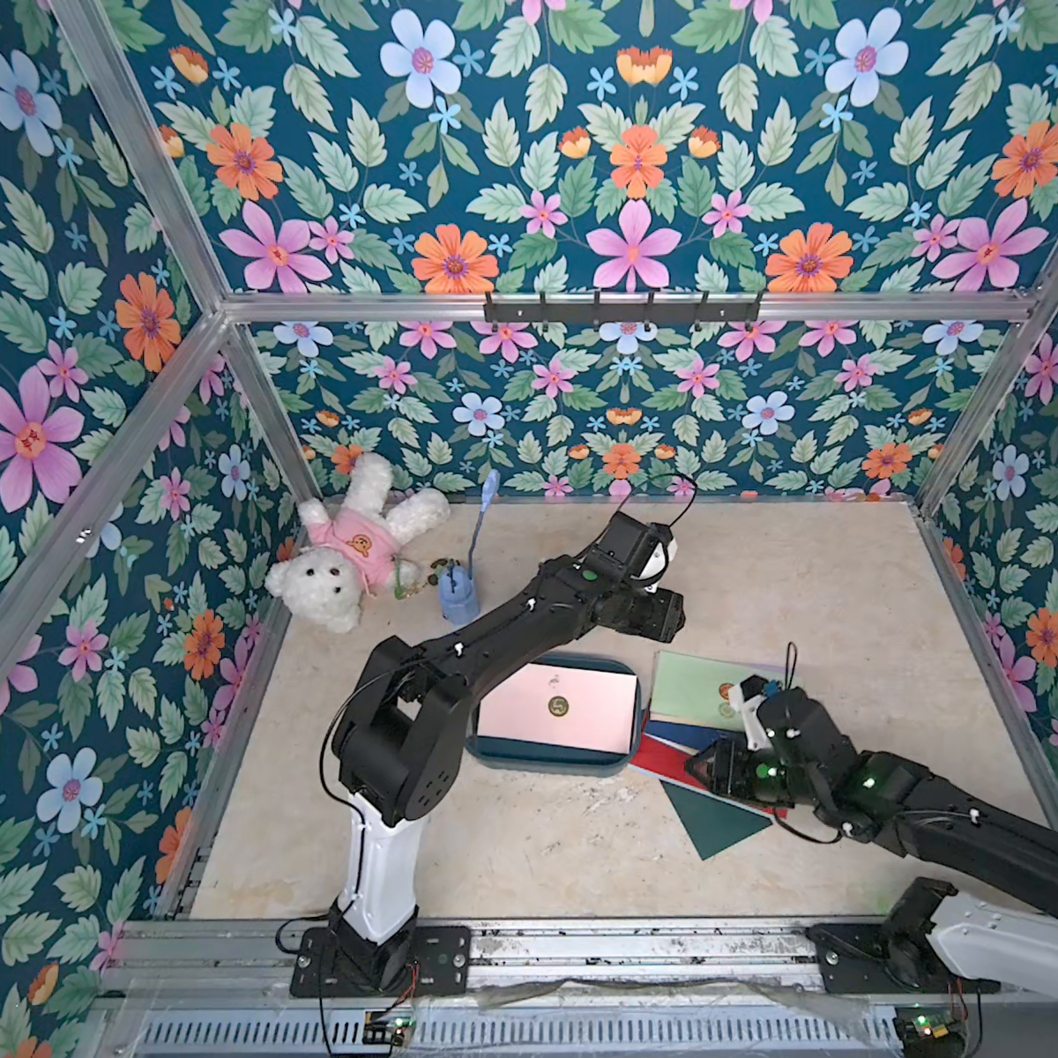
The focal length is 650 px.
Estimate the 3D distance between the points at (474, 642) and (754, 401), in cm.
74.5
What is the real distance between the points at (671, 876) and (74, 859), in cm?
68.8
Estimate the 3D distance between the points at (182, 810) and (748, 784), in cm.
77.2
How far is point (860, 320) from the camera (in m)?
0.990
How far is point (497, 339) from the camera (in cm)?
100.7
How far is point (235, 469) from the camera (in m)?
1.033
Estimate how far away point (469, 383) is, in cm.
107.0
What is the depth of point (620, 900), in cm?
80.3
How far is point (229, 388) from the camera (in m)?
1.012
